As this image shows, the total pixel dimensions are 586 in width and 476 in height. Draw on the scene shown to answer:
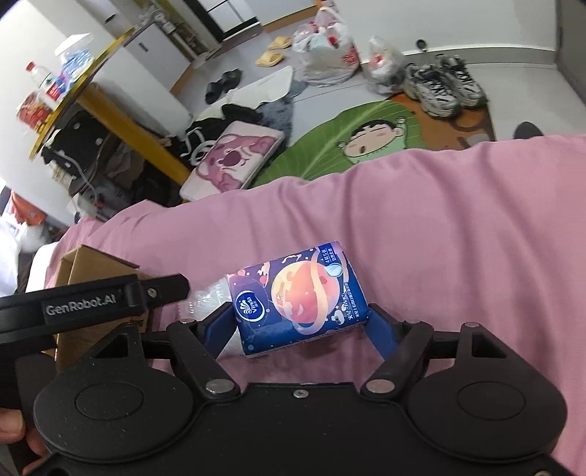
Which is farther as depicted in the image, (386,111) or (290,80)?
(290,80)

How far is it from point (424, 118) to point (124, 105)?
1.44 meters

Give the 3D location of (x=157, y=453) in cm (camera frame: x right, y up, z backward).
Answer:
(-2.6, -3.8, -3.3)

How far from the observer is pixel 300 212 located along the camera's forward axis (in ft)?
0.71

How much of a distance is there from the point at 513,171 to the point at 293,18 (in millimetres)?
2229

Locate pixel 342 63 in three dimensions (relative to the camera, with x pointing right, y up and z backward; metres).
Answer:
(0.165, 0.712, -0.915)

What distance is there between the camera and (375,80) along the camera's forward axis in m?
0.83

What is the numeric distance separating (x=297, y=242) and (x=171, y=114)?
1.60 m

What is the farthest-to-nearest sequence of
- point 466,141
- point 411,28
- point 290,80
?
1. point 290,80
2. point 411,28
3. point 466,141

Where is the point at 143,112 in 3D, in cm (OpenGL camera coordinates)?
(-87.1, 71.9, -121.2)

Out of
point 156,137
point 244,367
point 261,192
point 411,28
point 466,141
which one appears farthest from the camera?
point 156,137

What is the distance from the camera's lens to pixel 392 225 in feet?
0.58

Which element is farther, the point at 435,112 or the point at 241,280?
the point at 435,112

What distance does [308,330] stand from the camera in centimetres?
12.3

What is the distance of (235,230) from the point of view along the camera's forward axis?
0.805 ft

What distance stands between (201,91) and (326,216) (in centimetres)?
199.8

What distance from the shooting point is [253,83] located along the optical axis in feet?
4.33

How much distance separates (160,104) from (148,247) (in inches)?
56.51

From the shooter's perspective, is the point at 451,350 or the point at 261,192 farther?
the point at 261,192

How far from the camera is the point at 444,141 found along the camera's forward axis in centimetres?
68.5

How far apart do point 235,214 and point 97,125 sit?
50.78 inches

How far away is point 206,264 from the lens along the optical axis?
24.8cm

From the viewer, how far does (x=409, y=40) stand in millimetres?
776
